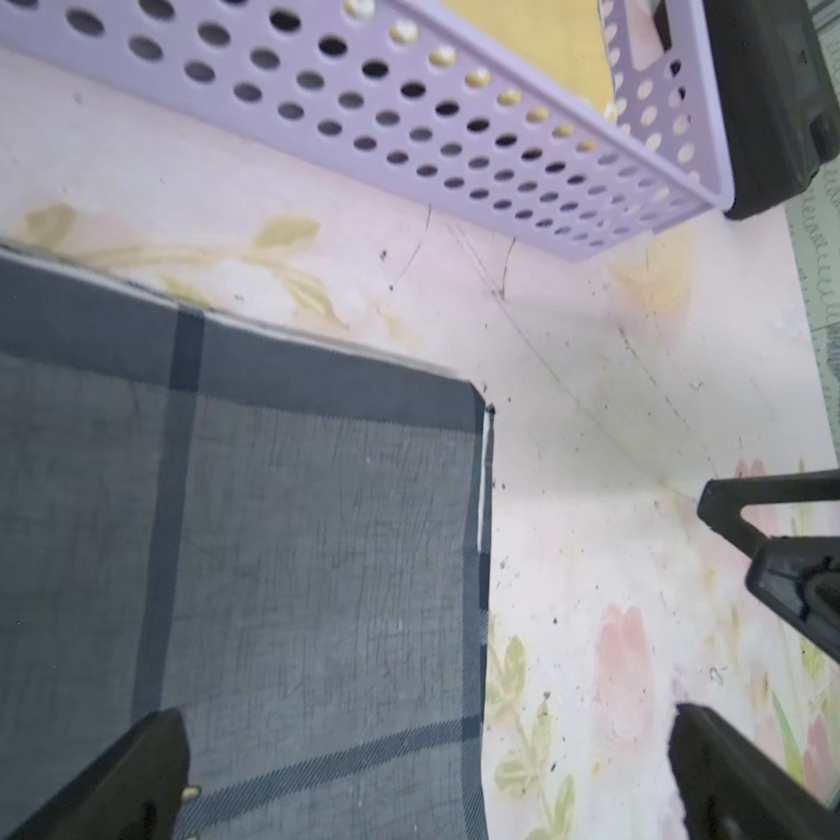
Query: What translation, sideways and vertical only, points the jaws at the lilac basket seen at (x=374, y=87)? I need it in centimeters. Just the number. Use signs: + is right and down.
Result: [-1.8, -11.0]
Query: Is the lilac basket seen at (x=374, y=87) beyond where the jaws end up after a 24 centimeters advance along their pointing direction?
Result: No.
